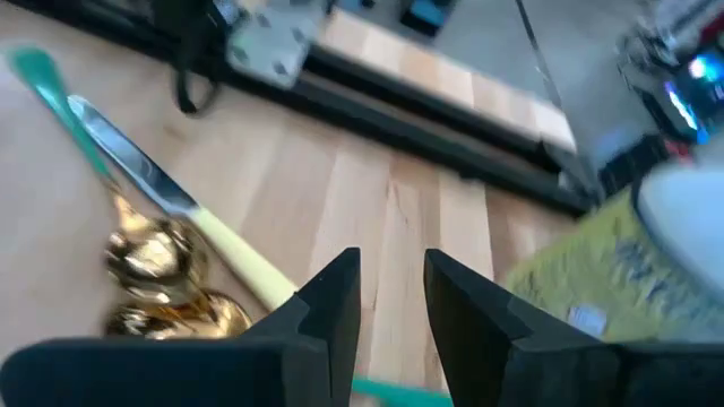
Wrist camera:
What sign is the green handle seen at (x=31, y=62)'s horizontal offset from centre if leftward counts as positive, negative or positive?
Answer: positive
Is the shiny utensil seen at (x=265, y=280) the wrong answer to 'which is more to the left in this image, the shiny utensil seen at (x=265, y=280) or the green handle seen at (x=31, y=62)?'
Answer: yes
